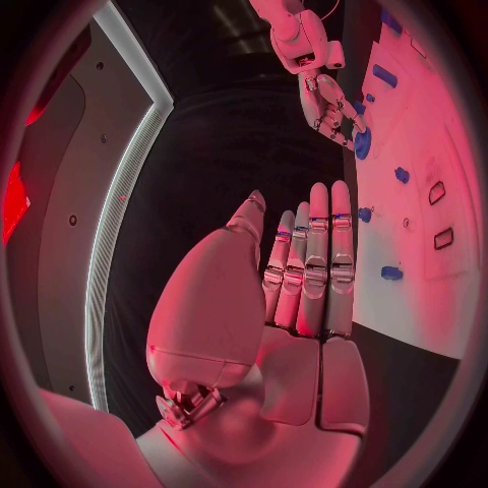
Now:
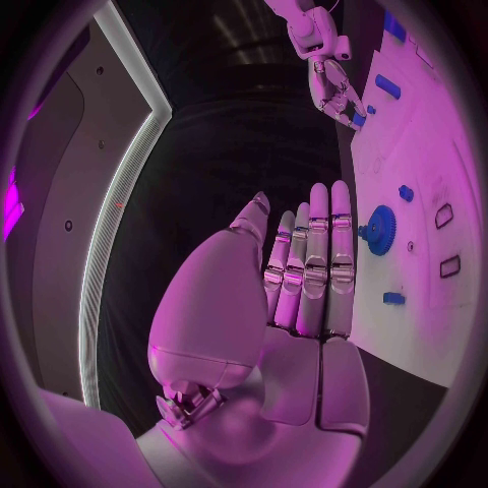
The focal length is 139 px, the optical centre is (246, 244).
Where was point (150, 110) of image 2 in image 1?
[152, 102]
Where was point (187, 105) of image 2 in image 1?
[188, 96]
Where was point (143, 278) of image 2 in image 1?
[149, 267]
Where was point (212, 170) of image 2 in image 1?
[216, 159]
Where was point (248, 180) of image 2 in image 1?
[251, 168]
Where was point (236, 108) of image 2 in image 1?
[238, 98]
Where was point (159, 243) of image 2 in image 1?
[163, 232]
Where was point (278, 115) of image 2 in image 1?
[280, 104]
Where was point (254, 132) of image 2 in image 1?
[257, 121]
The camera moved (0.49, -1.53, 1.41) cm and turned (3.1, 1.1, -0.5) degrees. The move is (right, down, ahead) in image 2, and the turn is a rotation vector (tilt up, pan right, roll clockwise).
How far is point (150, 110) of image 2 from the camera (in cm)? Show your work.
In image 1: (152, 102)
Lens distortion: too large to triangulate
Depth ~ 99.1 cm
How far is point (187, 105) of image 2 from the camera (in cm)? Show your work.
In image 1: (188, 96)
Lens distortion: too large to triangulate
Depth ~ 112.2 cm
